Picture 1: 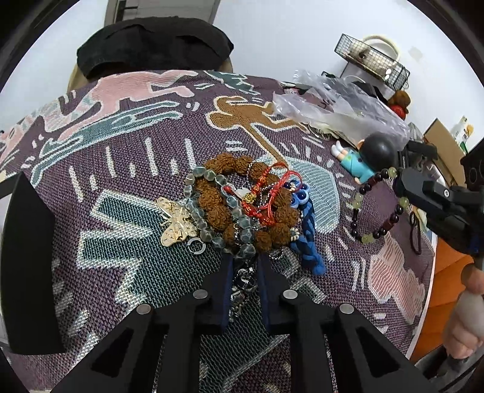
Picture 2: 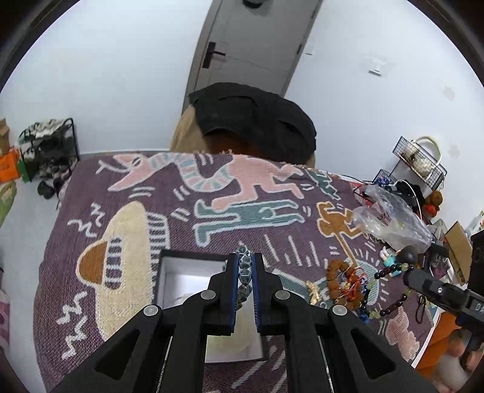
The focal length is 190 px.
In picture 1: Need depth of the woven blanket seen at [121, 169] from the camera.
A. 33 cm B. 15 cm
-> B. 15 cm
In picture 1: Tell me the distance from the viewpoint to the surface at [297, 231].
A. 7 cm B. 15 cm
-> B. 15 cm
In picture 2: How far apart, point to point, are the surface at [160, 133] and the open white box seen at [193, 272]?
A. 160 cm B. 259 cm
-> A. 160 cm
